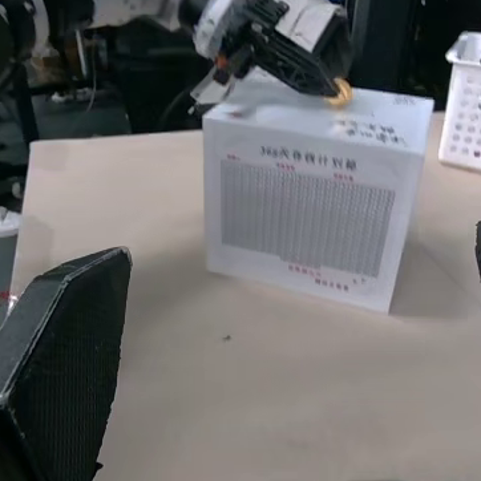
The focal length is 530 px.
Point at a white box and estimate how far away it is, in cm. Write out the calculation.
Position in the image: (312, 181)
Edges: (205, 169), (412, 207)
Size in pixels = sqrt((412 - 205)^2 + (207 - 169)^2) = 210 px
Real size: about 16.2 cm
Distance from the camera = focal length * real size / size in pixels = 530 * 16.2 / 210 = 40.9 cm
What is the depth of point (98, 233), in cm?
51.1
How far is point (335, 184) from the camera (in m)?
0.38
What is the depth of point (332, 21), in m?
0.39
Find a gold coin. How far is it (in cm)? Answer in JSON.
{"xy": [344, 91], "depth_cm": 43.0}
